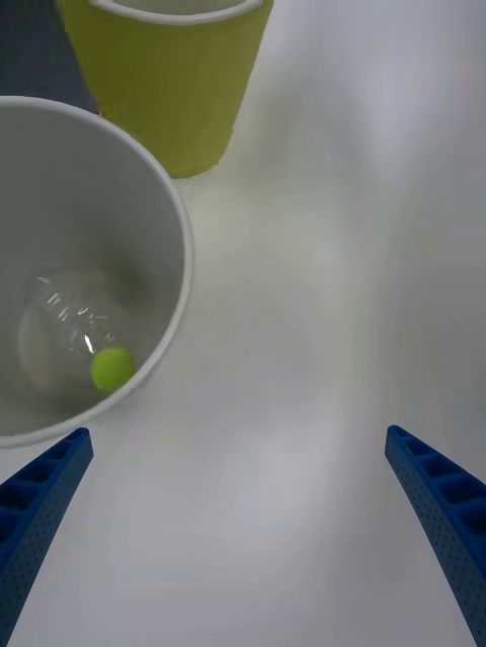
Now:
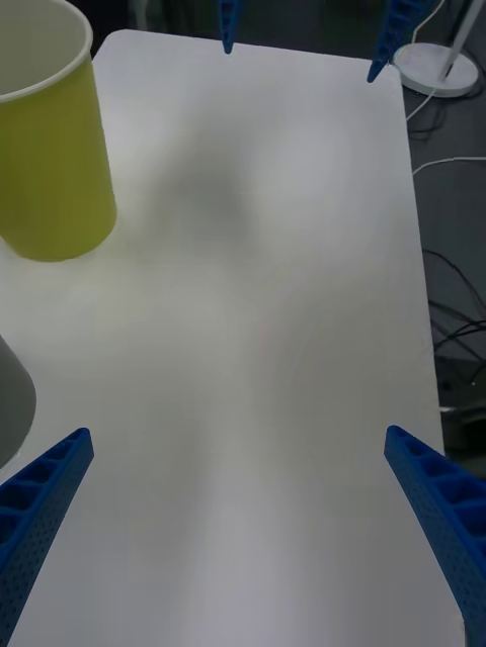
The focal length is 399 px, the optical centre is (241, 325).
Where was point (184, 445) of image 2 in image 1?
[298, 386]
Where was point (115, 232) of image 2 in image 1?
[228, 153]
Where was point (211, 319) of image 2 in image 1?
[323, 267]
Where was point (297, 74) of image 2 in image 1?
out of view
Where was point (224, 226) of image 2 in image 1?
[338, 165]
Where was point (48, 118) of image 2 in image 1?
[239, 40]
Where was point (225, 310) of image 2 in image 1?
[337, 259]
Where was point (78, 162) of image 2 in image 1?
[236, 85]
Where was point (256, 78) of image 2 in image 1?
out of view
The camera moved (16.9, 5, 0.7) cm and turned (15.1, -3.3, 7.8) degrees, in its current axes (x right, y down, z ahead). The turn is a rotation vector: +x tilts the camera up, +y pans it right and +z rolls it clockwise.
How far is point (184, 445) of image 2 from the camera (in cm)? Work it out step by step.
Same point in image 1: (298, 386)
Lens distortion: small
Without the rotation = (298, 386) rotated by (-15.1, 3.3, -7.8) degrees = (343, 491)
Shift in x = 343 - 184 = 159 px
Pixels from centre = 343 - 241 = 102 px
Depth = (focal length * move right - pixels from centre * move ahead) / shift = (399 * 16.9 - 102 * 0.7) / 159 = (6743.1 - 71.4) / 159 = 6671.7 / 159 = 42.0 cm
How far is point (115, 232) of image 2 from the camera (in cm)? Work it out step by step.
Same point in image 1: (228, 153)
Lens distortion: small
Without the rotation = (228, 153) rotated by (-15.1, 3.3, -7.8) degrees = (236, 269)
Shift in x = 236 - 115 = 121 px
Pixels from centre = 236 - 241 = -5 px
Depth = (focal length * move right - pixels from centre * move ahead) / shift = (399 * 16.9 - (-5) * 0.7) / 121 = (6743.1 - (-3.5)) / 121 = 6746.6 / 121 = 55.8 cm
